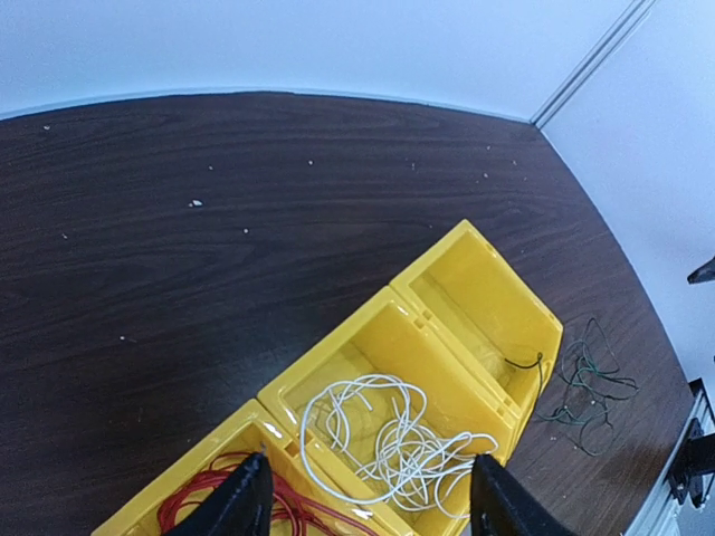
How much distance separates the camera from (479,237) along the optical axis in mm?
330

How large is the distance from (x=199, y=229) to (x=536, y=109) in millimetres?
806

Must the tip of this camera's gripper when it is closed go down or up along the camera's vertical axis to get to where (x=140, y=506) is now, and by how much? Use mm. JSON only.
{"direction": "down", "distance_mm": 56}

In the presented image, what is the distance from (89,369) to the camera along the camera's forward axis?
216 millimetres

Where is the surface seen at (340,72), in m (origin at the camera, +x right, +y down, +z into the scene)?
(-0.040, -0.303, 0.492)

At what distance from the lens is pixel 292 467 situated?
181 mm

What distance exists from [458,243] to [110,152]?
359 millimetres

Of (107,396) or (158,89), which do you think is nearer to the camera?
(107,396)

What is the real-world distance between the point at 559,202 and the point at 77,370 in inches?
28.15

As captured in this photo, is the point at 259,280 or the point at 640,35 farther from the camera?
the point at 640,35

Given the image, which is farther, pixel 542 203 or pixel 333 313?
pixel 542 203

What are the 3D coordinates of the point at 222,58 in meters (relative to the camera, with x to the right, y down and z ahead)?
(-0.181, -0.276, 0.392)

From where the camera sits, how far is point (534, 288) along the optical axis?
1.495 feet

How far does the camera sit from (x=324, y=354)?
21.7 centimetres

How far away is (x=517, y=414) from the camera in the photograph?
0.817 feet

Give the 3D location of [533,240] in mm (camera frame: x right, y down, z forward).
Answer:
(241, -57, 509)

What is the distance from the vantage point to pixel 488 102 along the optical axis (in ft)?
2.25

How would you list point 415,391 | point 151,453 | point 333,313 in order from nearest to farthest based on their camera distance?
point 151,453 < point 415,391 < point 333,313

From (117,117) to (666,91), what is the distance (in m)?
0.93

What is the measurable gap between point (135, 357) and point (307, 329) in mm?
140

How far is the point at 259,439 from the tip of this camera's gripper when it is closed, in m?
0.12

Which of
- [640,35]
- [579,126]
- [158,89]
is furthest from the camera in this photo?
[579,126]

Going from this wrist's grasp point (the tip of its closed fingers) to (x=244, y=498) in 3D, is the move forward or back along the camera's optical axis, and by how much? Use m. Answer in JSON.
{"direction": "back", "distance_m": 0.021}

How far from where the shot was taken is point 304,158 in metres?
0.40

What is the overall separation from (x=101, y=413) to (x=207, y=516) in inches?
8.55

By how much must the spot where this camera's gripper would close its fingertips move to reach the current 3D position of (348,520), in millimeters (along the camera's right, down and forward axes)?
(-12, 79, 85)

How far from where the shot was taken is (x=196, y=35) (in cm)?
34.4
